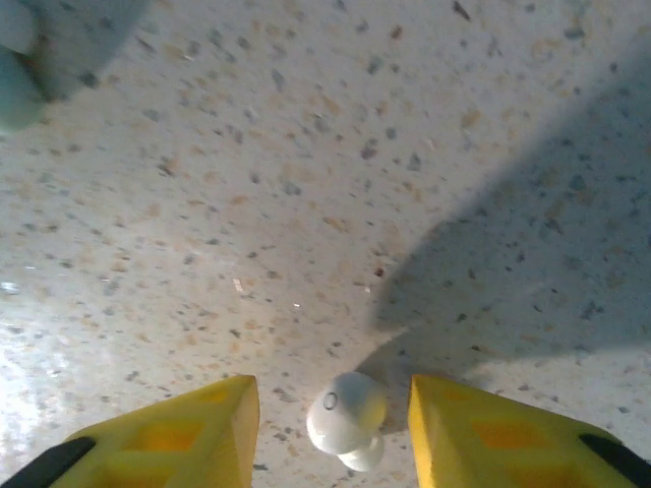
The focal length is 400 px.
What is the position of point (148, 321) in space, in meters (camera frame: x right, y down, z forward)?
(-0.047, 0.019, 0.104)

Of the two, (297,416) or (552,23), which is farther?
(297,416)

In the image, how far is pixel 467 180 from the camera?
82 millimetres

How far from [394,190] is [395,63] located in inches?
0.98

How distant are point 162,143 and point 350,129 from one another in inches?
1.66

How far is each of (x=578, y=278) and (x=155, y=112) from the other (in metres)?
0.099

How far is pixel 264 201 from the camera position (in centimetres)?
9.0

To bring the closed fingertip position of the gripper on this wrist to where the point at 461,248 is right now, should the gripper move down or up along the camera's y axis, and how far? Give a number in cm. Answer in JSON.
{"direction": "up", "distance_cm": 3.5}

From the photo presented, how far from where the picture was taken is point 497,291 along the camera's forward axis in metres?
0.089

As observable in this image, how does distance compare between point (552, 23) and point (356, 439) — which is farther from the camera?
point (356, 439)

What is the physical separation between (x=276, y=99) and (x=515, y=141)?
49 mm

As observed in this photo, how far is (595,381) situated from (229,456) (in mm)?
84

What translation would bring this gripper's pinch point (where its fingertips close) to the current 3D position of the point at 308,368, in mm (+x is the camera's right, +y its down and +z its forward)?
(-6, -4, 10)

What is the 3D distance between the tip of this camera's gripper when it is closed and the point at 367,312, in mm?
21

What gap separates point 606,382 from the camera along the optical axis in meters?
0.093

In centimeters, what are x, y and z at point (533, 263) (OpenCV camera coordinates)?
(4.5, 0.3, 8.6)

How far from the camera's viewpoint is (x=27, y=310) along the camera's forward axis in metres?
0.109

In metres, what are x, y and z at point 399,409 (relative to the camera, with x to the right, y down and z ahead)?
(0.019, 0.042, 0.103)

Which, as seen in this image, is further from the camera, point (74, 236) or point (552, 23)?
point (74, 236)

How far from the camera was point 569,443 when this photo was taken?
0.198 feet

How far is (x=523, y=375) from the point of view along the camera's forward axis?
0.095m

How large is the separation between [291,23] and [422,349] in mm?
77

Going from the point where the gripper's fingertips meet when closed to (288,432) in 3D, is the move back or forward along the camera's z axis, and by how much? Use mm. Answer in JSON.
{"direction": "forward", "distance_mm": 17}

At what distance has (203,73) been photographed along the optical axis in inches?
3.24

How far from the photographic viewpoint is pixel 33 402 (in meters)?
0.120
